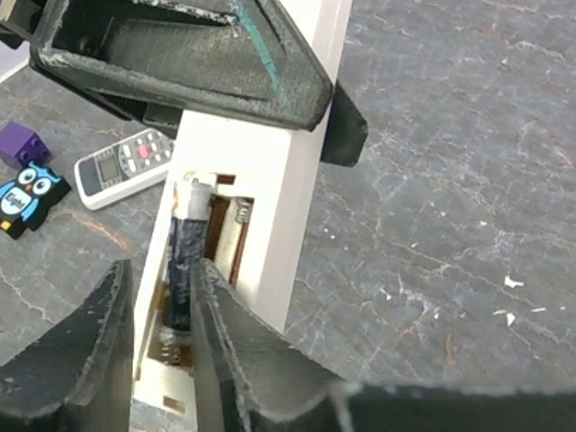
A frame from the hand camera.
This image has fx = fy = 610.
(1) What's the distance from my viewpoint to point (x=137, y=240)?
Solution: Around 485 mm.
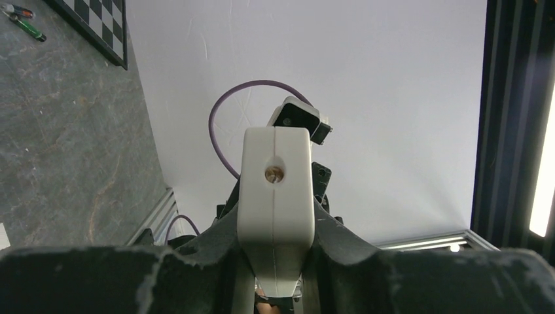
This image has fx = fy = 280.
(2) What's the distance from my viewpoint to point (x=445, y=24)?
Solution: Around 751 mm.
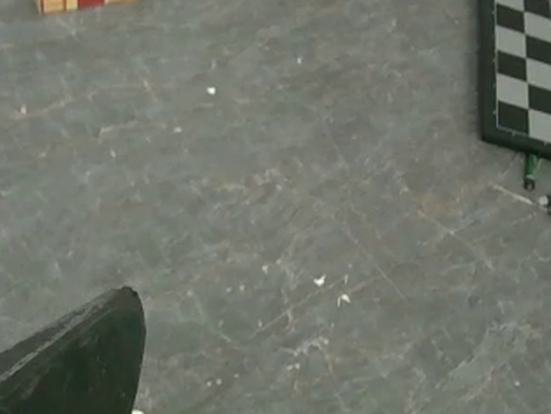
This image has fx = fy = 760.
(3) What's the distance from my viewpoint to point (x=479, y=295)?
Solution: Around 651 mm.
